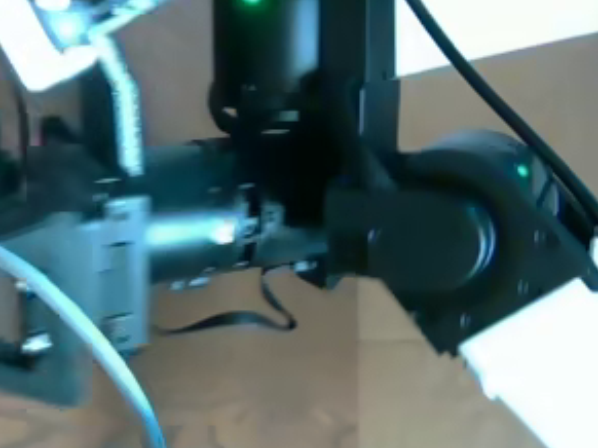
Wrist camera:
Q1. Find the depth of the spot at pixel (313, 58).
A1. Looks like 0.248 metres.

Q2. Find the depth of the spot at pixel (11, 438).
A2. Looks like 0.418 metres.

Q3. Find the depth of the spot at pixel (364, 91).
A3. Looks like 0.246 metres.

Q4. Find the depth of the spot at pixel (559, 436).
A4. Looks like 0.244 metres.

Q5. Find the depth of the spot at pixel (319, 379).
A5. Looks like 0.895 metres.

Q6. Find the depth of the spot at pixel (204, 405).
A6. Looks like 0.639 metres.

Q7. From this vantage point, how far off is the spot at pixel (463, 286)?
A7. Depth: 0.230 metres.

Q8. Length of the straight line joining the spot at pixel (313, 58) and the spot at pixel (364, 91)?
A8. My estimate is 0.022 metres.

